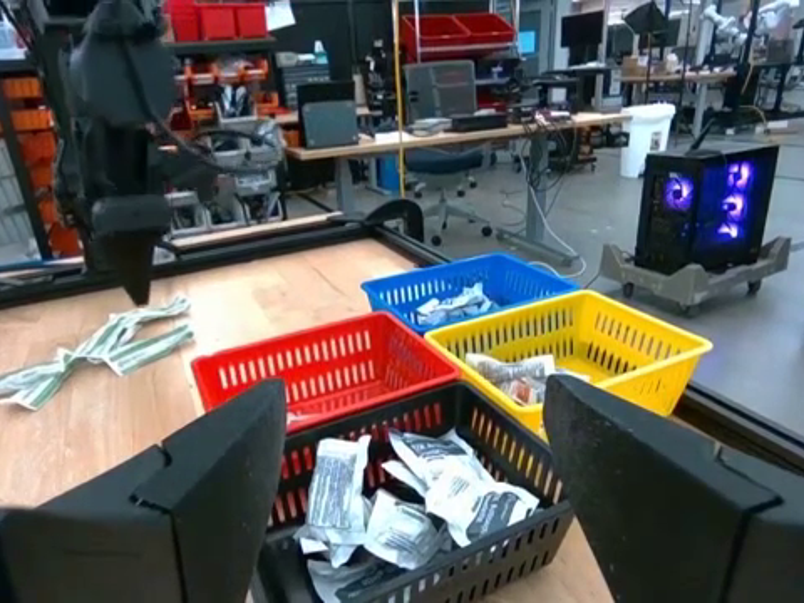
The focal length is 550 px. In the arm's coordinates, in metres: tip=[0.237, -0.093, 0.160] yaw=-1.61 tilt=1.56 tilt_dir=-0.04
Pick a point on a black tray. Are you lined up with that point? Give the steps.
Black tray: pixel (531, 525)
Where the gripper would land, going straight down: below the image
Error right in the image ≈ 0.055 m
Error up in the image ≈ 0.094 m
Image right, in the arm's axes = (cos(yaw), sin(yaw)) = (cos(-1.61), sin(-1.61)) = (-0.039, -0.999)
Image up, in the arm's axes = (-sin(yaw), cos(yaw)) = (0.999, -0.039)
Move = error right × image right + error up × image up = 0.055 × (-0.039, -0.999) + 0.094 × (0.999, -0.039) = (0.092, -0.059) m
Goal = tip + move = (0.237, -0.093) + (0.092, -0.059) = (0.329, -0.152) m
Distance to move = √(0.092² + (-0.059)²) = 0.109 m
Lined up (within 0.02 m)? 0.109 ≥ 0.02, so no
